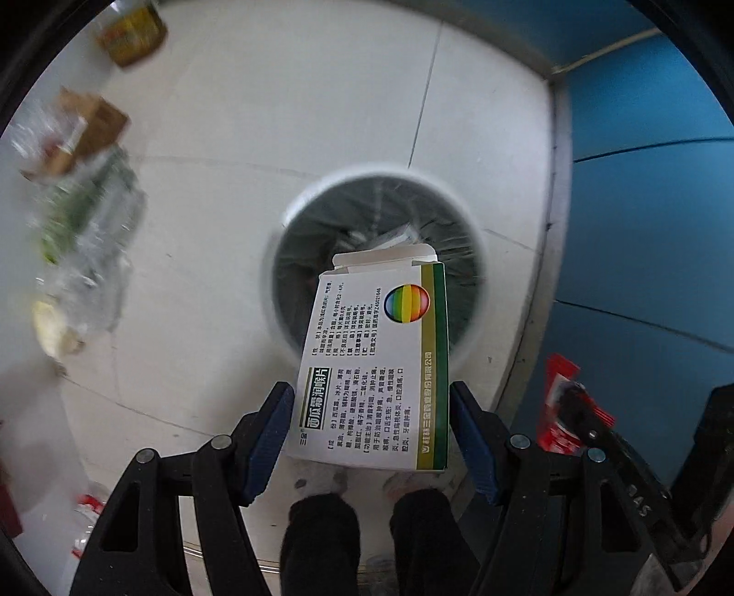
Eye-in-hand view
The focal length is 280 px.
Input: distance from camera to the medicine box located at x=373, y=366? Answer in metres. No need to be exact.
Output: 0.11 metres.
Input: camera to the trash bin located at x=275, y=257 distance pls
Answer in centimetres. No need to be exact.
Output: The depth is 24 centimetres.
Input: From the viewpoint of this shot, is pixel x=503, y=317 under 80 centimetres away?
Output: yes
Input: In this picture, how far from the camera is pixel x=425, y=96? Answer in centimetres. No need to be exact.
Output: Around 47 centimetres.
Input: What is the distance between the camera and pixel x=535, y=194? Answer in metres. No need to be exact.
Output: Its depth is about 0.56 metres.
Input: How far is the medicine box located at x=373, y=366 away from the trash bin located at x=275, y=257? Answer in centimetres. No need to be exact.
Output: Just about 17 centimetres.
